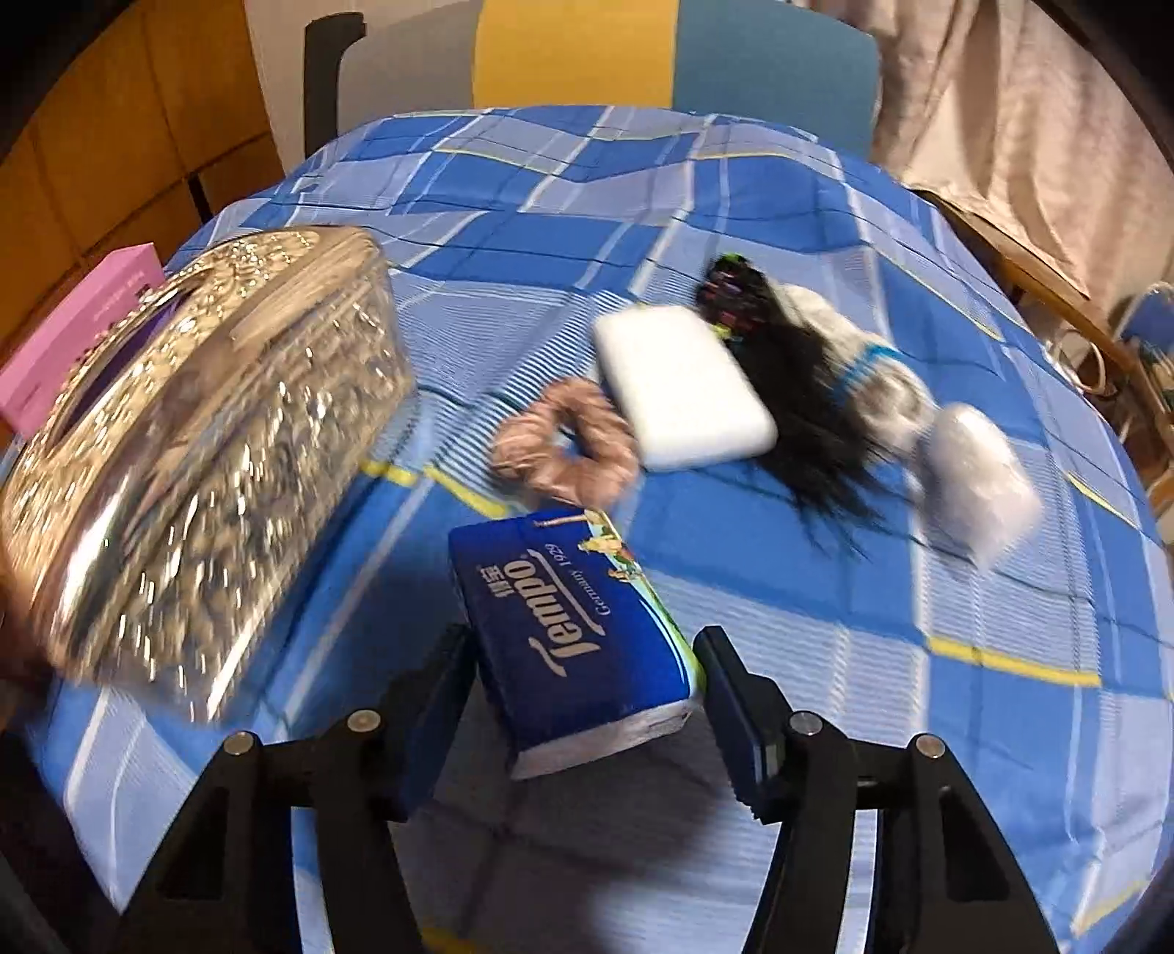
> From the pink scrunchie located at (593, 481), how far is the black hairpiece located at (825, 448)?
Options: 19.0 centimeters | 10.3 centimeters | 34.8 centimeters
10.3 centimeters
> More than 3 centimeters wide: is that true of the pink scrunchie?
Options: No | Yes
Yes
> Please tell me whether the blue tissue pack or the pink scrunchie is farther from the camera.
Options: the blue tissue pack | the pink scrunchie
the pink scrunchie
